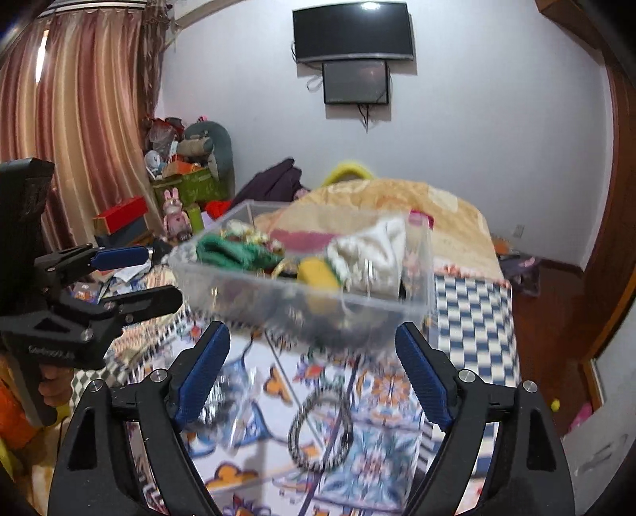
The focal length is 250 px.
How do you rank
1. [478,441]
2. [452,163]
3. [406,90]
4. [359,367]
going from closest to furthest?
[478,441] → [359,367] → [406,90] → [452,163]

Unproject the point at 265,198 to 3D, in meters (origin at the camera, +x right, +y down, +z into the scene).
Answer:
(-0.171, -0.253, 0.915)

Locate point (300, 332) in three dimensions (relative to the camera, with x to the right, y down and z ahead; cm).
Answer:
(-0.9, 6.4, 22.4)

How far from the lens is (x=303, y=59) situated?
1.141m

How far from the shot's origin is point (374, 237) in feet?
0.722

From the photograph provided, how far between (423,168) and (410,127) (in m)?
0.273

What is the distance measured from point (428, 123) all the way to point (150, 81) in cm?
222.5

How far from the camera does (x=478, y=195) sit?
4.255 feet

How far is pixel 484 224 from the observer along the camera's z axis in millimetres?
687

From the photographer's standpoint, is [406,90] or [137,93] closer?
[406,90]

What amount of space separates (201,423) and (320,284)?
0.530ft

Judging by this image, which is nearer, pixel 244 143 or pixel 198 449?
pixel 198 449

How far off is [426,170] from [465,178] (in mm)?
272

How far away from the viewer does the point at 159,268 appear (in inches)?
14.67

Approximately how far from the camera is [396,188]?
0.784m

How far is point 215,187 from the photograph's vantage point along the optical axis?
5.508ft

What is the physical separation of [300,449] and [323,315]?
0.357 ft

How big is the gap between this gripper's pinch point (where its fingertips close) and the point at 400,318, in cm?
7.3

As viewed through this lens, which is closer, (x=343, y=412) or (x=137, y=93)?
(x=343, y=412)

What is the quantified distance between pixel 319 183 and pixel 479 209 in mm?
1132

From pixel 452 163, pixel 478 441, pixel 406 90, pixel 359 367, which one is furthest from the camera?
pixel 452 163

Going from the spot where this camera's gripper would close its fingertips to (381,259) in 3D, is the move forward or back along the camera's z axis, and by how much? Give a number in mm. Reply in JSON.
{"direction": "forward", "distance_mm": 63}

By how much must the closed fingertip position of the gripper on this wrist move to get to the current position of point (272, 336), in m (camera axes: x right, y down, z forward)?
(-0.039, 0.037, 0.111)

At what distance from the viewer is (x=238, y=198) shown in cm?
96.5

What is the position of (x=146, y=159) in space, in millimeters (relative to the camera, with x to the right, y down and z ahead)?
(-1324, -844, 1535)

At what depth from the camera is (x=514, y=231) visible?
1296 mm

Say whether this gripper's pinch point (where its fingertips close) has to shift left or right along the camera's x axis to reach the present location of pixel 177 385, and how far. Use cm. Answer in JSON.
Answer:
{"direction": "left", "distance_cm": 4.4}
